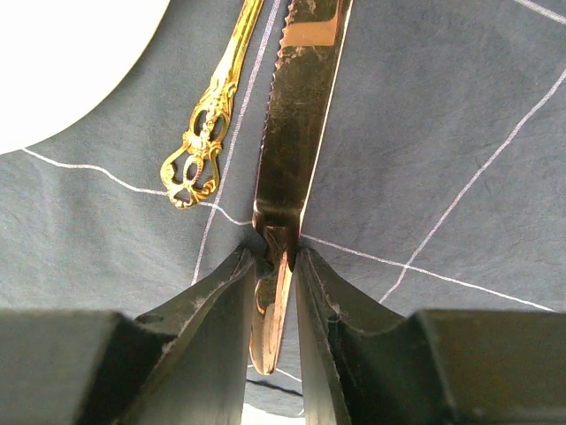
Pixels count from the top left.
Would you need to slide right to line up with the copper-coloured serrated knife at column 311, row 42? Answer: yes
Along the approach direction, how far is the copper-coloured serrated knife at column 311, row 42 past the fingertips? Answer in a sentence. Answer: Depth-wise, along the approach, the copper-coloured serrated knife at column 311, row 42 lies in front of the fingers by 2.0 cm.
